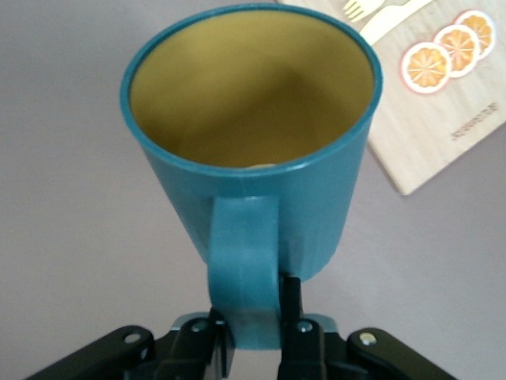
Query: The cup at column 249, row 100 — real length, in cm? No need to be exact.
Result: About 11 cm
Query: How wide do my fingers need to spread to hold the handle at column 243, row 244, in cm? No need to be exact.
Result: About 2 cm
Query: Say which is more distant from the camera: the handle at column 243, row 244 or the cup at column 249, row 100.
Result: The cup
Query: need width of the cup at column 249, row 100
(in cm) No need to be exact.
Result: About 7 cm
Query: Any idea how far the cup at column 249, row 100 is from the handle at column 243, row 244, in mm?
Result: About 85 mm
